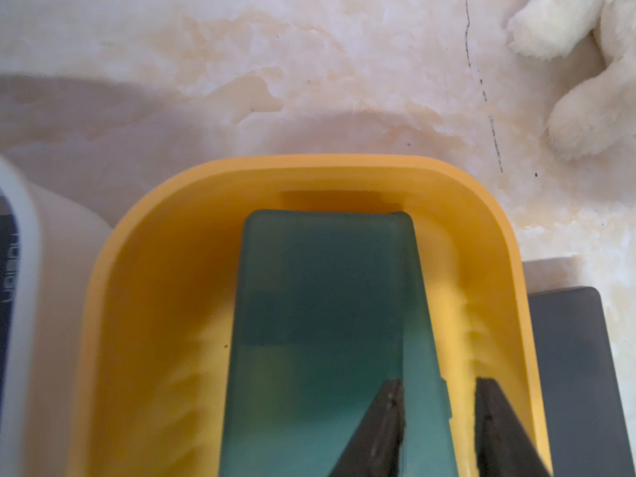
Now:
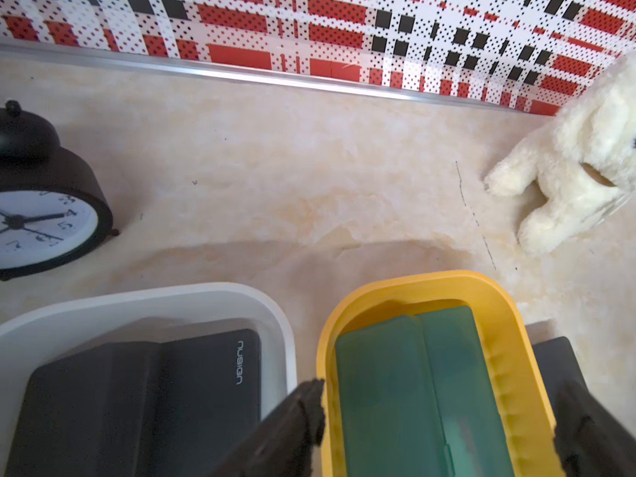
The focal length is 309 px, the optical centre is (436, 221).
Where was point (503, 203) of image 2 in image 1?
[533, 70]
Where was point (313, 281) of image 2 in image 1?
[196, 155]
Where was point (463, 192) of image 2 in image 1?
[471, 43]
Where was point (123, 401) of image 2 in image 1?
out of view
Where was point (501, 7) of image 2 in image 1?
out of view
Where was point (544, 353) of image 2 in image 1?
[553, 309]
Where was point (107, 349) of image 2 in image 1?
out of view
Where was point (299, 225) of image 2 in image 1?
[181, 64]
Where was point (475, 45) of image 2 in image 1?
out of view
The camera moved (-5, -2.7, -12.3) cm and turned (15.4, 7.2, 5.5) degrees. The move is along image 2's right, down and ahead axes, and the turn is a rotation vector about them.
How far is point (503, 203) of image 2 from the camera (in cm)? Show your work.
Same point in image 1: (533, 70)
Lens distortion: small, but non-square pixels can throw off triangulation
Depth ≈ 40.8 cm
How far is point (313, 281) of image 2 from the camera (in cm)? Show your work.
Same point in image 1: (196, 155)
Lens distortion: small
Without the rotation = (196, 155) rotated by (-15.4, -7.2, -5.5) degrees = (128, 264)
Parallax in x = 128 - 313 = -185 px
Pixels from centre = 128 - 436 = -308 px
Depth = (focal length * move right - pixels from centre * move ahead) / parallax = (309 * (-5) - (-308) * (-12.3)) / (-185) = (-1545 - 3788.4) / (-185) = -5333.4 / (-185) = 28.8 cm
